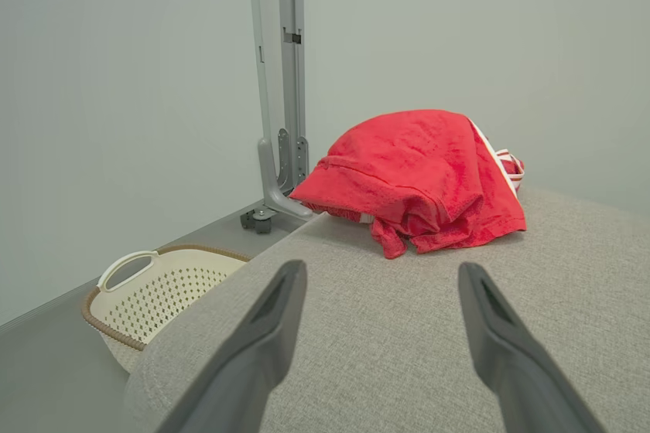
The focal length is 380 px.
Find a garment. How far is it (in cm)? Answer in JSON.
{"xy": [417, 179], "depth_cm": 33.9}
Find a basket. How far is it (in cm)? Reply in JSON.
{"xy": [131, 308], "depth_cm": 65.1}
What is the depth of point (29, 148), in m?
0.56
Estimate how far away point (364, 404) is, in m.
0.23
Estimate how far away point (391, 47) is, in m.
0.83
